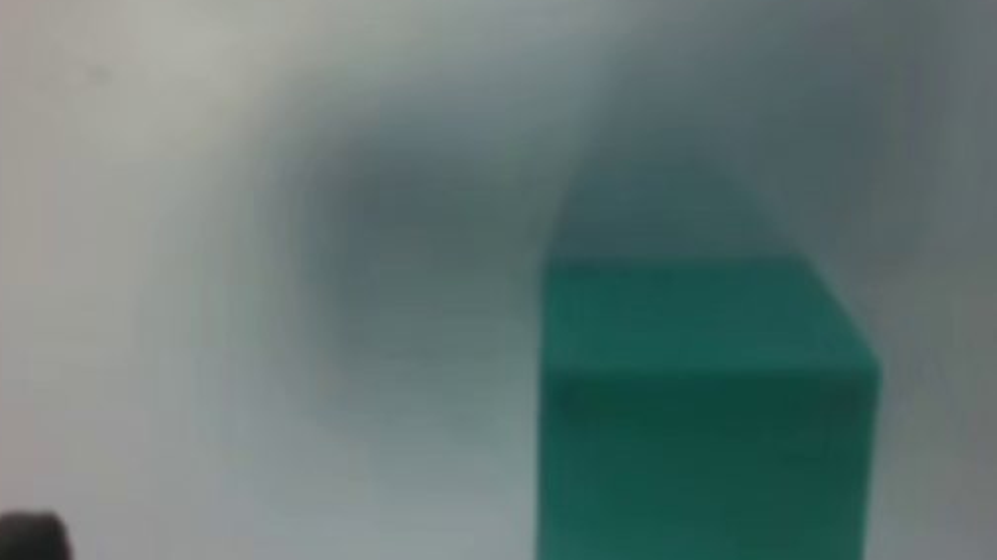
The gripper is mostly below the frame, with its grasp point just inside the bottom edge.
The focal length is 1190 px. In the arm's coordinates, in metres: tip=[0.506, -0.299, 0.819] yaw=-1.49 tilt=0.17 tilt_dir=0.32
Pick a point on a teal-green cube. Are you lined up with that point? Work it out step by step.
Teal-green cube: pixel (708, 390)
Going straight down, the gripper lands at: (530, 386)
Error right in the picture ≈ 0.020 m
Error up in the picture ≈ 0.011 m
Picture right, in the arm's axes = (cos(yaw), sin(yaw)) = (cos(-1.49), sin(-1.49)) = (0.081, -0.997)
Picture up, in the arm's axes = (-sin(yaw), cos(yaw)) = (0.997, 0.081)
Move = error right · picture right + error up · picture up = 0.020 · (0.081, -0.997) + 0.011 · (0.997, 0.081) = (0.013, -0.019) m
New position = tip + move = (0.506, -0.299) + (0.013, -0.019) = (0.519, -0.318) m
Distance to move = √(0.013² + (-0.019)²) = 0.023 m
Lined up (within 0.02 m)? 0.023 ≥ 0.02, so no
